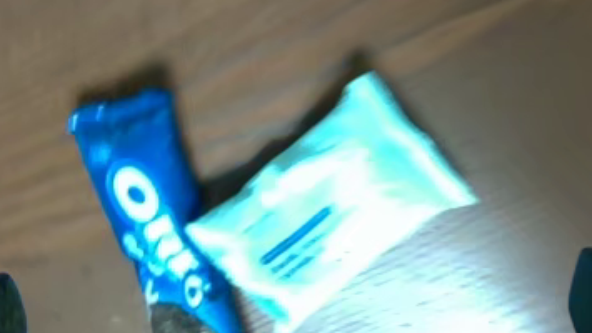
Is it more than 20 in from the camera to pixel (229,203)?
No.
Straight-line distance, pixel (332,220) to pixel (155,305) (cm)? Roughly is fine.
They're about 11 cm apart.
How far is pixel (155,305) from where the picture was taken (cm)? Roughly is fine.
30 cm, roughly.
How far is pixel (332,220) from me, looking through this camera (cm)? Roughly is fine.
Pixel (332,220) sits about 28 cm away.
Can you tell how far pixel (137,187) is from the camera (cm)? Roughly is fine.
The camera is 28 cm from pixel (137,187).
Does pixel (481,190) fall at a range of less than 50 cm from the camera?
Yes.
